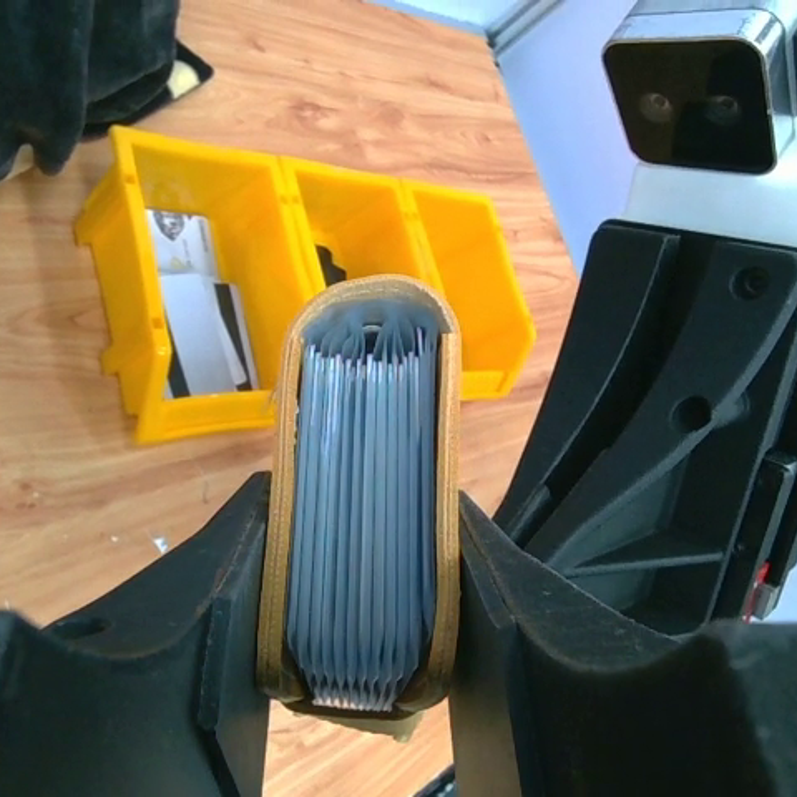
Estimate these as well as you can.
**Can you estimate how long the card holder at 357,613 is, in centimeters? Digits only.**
7.3

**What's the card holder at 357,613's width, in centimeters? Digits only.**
3.0

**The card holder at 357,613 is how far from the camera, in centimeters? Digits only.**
11.1

